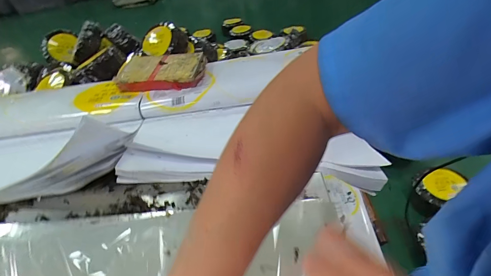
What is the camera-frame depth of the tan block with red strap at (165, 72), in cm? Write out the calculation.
Edge pixels: (116, 75), (205, 70)
Physical span parallel to the image plane: about 22.4 cm
Apparent span = sqrt((205 - 116)^2 + (75 - 70)^2) = 89 px
Focal length: about 300 px
Depth = focal length * physical span / apparent span = 300 * 22.4 / 89 = 75.5 cm
